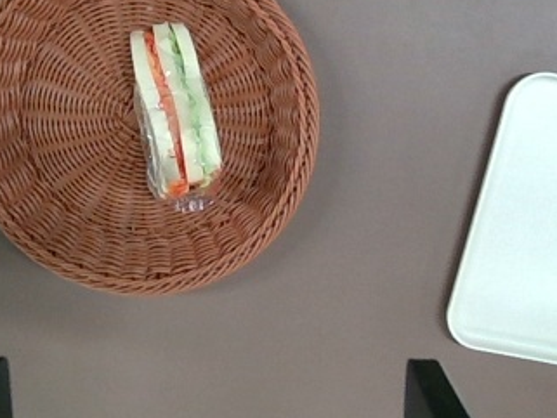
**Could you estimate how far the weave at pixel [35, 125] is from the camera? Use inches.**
22.9 in or so.

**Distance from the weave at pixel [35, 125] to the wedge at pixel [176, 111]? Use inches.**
About 6.0 in, straight-line.

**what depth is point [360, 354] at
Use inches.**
Somewhere near 26.0 in.

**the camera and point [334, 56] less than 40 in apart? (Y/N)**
Y

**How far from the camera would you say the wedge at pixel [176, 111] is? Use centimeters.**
Maybe 51.1 cm.

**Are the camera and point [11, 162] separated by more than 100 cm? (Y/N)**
N

